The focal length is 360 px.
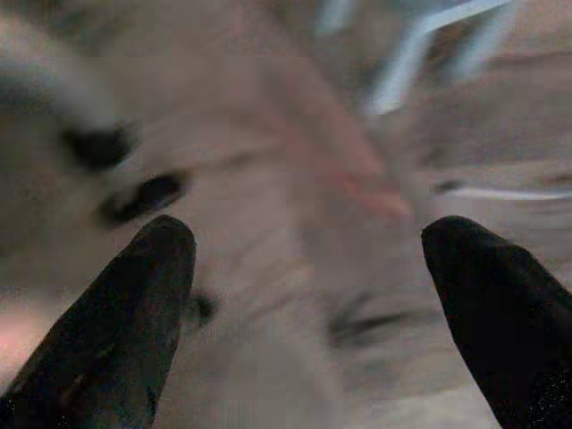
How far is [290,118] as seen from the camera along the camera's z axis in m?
0.872

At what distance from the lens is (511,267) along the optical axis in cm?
6.9

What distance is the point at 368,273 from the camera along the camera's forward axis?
2.659 feet

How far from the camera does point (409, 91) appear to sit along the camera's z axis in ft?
3.030

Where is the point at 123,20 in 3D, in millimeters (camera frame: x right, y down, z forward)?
(-403, -480, 902)

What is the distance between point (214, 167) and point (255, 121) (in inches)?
5.85

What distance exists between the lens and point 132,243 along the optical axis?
8.7cm

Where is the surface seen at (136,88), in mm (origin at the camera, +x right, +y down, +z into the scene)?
(-351, -292, 852)

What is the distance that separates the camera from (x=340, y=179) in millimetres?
849

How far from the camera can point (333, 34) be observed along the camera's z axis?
942 mm

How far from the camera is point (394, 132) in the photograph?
34.94 inches

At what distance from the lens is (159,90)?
85.6cm

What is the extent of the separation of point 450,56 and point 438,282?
0.993m

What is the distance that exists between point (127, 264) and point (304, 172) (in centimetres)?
78.1

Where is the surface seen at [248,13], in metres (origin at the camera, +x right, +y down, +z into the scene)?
(-0.097, -0.515, 0.938)

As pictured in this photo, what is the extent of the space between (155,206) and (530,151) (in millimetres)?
921

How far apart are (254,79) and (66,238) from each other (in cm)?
57.3

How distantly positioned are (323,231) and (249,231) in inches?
6.50
